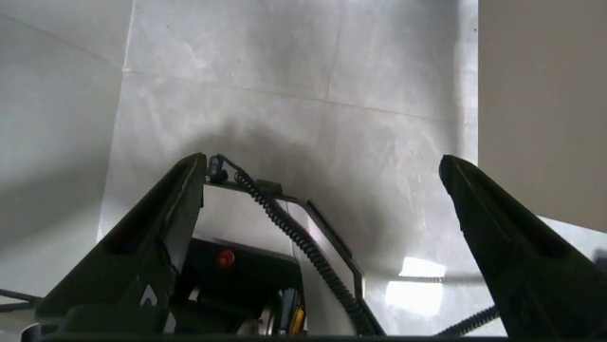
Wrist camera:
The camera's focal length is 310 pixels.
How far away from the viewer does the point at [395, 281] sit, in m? Approximately 0.730 m.
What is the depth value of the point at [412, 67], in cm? Approximately 71.3 cm.
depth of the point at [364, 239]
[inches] Approximately 29.1 in.
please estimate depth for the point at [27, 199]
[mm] Approximately 671 mm.
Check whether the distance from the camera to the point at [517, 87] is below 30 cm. No.
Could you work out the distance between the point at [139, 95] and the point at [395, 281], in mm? Approximately 822 mm.
